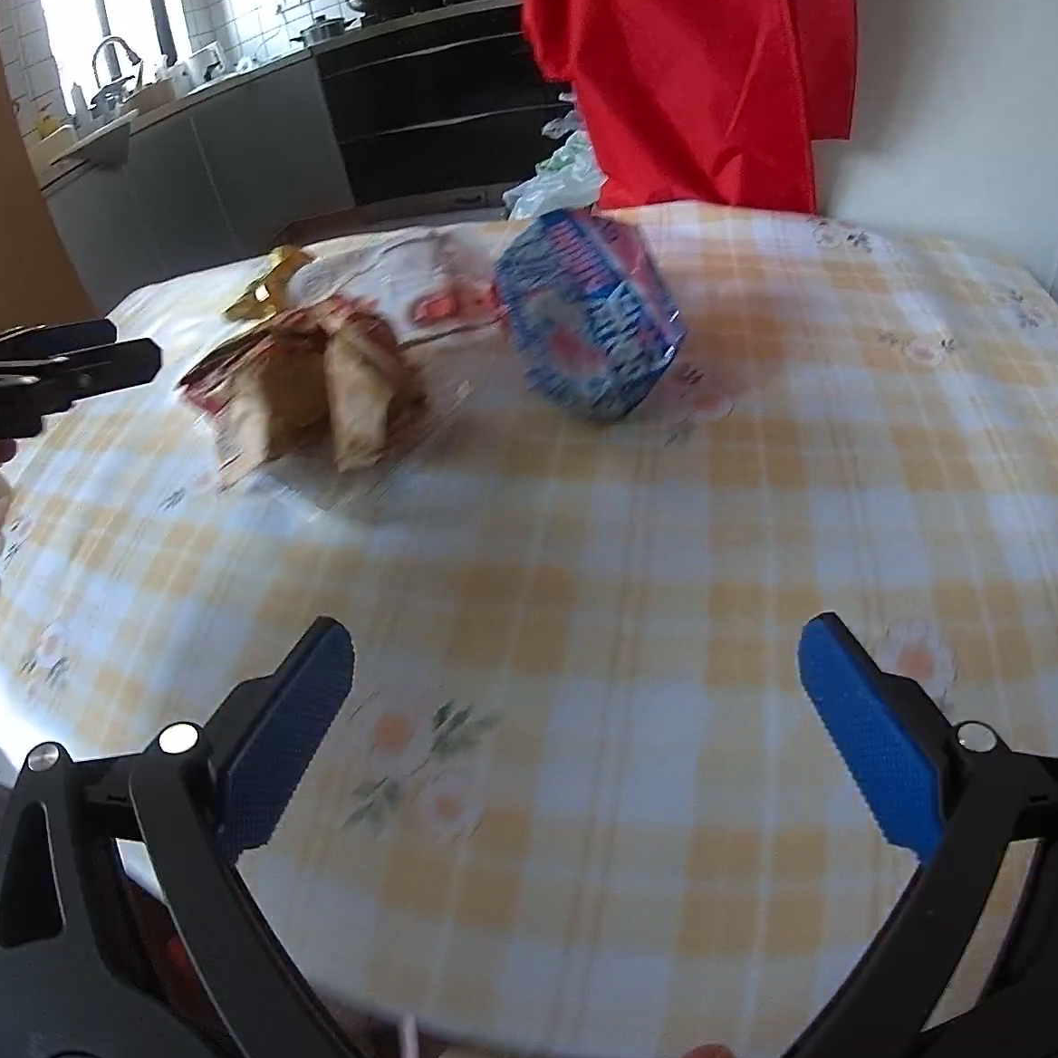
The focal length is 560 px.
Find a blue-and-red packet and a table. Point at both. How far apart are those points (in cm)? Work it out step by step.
Blue-and-red packet: at (591, 322), depth ≈ 29.2 cm
Table: at (759, 522), depth ≈ 24.7 cm
Offset in the image plane ≈ 12.8 cm
Depth offset = 29.2 - 24.7 = 4.5 cm
Straight-line distance = √(offset in the image plane² + depth offset²) = √(12.8² + 4.5²) = 13.6 cm
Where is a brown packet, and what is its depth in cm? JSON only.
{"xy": [324, 395], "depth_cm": 27.8}
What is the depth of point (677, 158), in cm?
45.7
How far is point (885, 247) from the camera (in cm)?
42.4
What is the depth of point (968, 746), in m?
0.060
